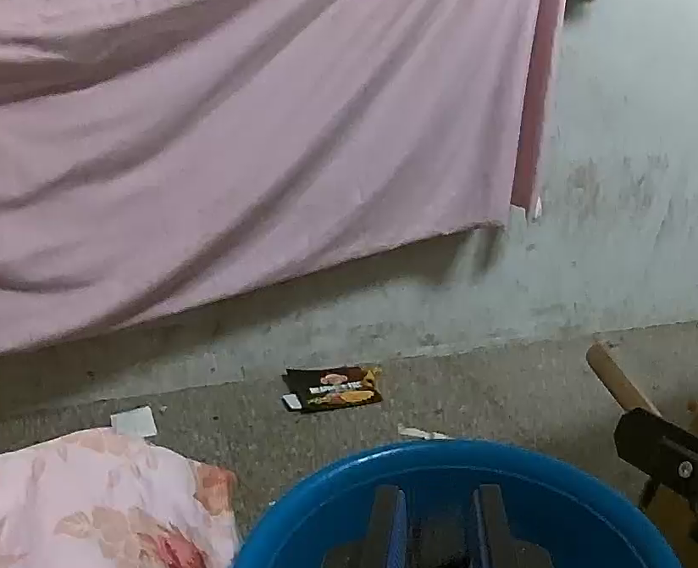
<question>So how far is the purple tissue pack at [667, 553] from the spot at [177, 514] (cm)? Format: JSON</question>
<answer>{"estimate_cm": null}</answer>
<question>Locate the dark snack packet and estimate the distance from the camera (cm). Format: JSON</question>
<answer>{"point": [336, 388], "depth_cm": 116.7}</answer>
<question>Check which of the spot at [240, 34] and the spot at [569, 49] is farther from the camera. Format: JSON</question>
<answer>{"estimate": "spot at [569, 49]"}</answer>
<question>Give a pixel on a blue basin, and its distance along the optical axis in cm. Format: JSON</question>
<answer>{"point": [616, 545], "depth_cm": 27.1}</answer>
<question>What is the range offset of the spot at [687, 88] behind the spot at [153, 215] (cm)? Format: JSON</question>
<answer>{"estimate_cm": 33.6}</answer>
